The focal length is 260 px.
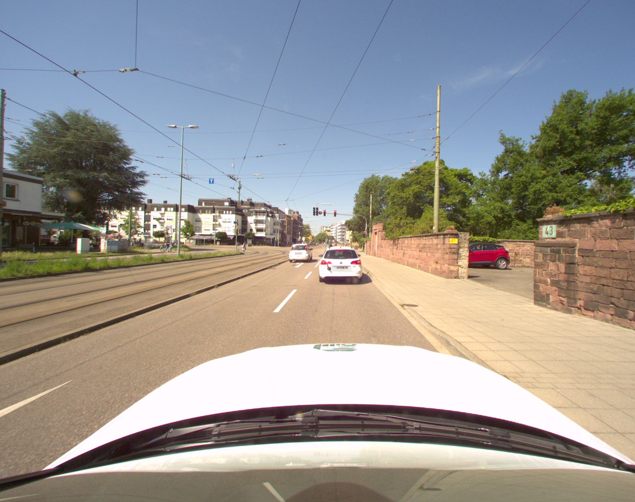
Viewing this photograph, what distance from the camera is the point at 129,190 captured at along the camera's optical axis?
42.2 m

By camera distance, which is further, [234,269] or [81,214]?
[81,214]

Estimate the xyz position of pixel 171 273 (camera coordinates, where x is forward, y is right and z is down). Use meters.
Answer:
(12.94, -6.84, 1.06)

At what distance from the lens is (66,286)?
30.0ft

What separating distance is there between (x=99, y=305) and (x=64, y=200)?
40.8 m

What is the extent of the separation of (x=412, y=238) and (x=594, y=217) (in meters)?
10.9

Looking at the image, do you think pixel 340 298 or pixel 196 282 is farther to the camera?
pixel 196 282

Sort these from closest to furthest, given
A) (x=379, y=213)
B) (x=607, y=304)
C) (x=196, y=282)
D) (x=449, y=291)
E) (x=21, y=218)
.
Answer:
(x=607, y=304) < (x=449, y=291) < (x=196, y=282) < (x=21, y=218) < (x=379, y=213)

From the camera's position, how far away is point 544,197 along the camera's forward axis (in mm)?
23338

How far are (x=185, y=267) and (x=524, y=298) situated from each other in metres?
16.0

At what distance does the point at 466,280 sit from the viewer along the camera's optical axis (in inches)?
406

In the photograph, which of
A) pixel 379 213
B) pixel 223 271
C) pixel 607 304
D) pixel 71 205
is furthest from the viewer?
pixel 379 213

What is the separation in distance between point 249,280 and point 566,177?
2922cm

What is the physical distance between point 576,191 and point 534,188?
3.37 metres

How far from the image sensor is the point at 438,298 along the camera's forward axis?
7.08m

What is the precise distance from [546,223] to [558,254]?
0.80 m

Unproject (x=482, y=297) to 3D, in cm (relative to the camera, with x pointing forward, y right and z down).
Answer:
(709, 459, 127)

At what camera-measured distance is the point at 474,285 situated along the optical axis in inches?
366

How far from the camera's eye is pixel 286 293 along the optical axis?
848cm

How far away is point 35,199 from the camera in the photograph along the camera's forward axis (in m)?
26.4

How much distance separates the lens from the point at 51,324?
5163 millimetres

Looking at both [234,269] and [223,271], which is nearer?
[223,271]

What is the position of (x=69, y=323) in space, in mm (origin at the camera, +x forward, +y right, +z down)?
(5249, -4627, 1327)
